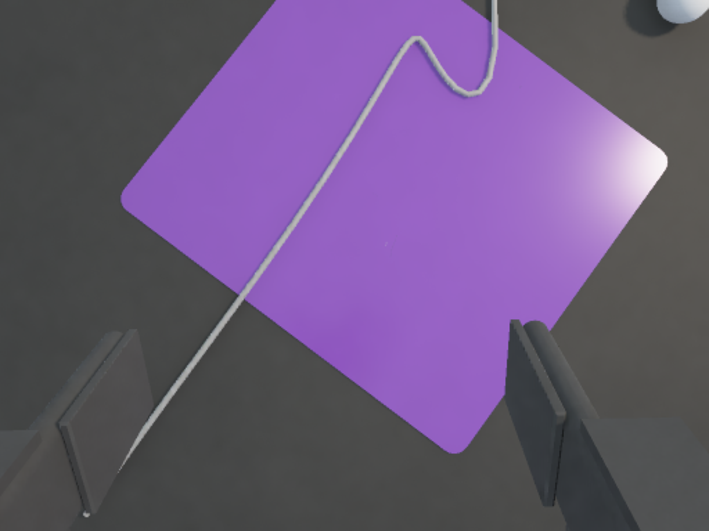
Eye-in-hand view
Prompt: How far off is the spot at (655,233) from whoever took this picture? (in centimeters) Return JSON.
Response: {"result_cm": 39.3}

Prompt: distance from camera to the spot at (521,17)? (in centimeters) Return JSON.
Response: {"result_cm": 39.9}

Prompt: Tell me the distance from the camera to the spot at (241,162). (in centimeters) Return JSON.
Response: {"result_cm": 38.3}

Prompt: distance camera the spot at (18,107)
(in centimeters) Return JSON.
Response: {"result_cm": 38.1}

Prompt: What is the distance between the camera and the spot at (431,28)? (in centimeters) Return JSON.
Response: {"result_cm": 39.5}

Prompt: Let me know the depth of the spot at (693,72). (in centimeters) Return JSON.
Response: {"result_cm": 40.2}

Prompt: Depth of the spot at (262,479) from the viewer? (in centimeters) Return JSON.
Response: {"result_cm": 37.2}

Prompt: How much distance lies between the spot at (262,479) and the spot at (693,72), point to point? (in centimeters) Return JSON.
Response: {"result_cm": 40.2}

